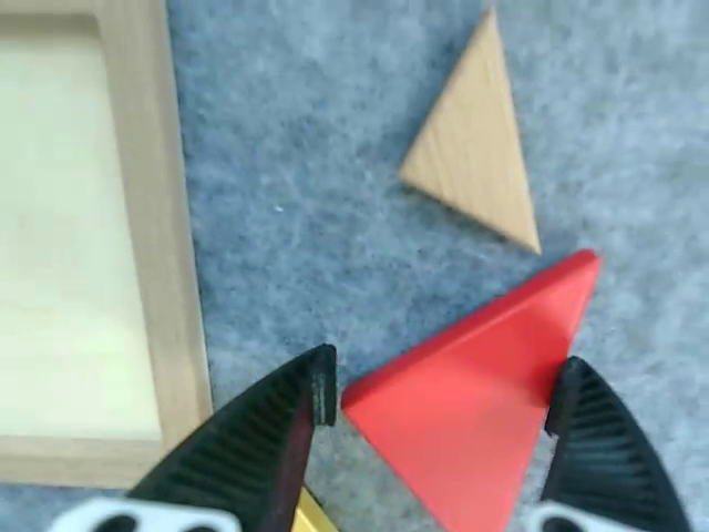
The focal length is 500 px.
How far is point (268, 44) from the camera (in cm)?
10.2
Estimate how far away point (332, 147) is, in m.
0.109
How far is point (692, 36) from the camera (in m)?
0.100
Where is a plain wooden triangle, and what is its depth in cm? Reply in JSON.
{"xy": [476, 144], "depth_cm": 10.0}
